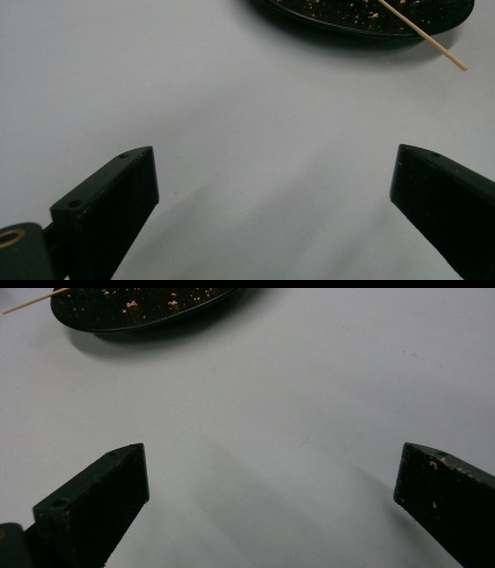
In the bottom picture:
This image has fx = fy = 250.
(1) Would you say the plate at (117, 317) lies more than 14 inches from where the camera is?
Solution: No
(2) Would you say the surface at (339, 464) lies more than 10 inches from where the camera is?
Solution: No
(3) Would you say the surface at (360, 451) lies more than 2 inches from where the camera is?
Solution: Yes
